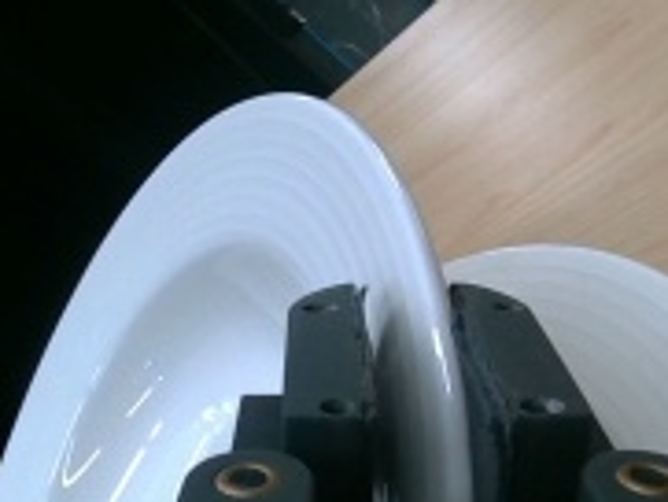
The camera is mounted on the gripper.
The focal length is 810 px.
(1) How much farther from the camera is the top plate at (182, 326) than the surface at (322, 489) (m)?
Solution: approx. 0.135 m
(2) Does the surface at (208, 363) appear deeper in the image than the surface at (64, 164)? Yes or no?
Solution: no
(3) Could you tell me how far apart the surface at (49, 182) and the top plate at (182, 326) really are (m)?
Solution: approx. 1.425 m
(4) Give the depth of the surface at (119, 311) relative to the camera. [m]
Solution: approx. 0.226 m
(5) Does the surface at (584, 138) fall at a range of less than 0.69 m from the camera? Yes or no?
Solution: yes
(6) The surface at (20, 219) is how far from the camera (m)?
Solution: approx. 1.502 m
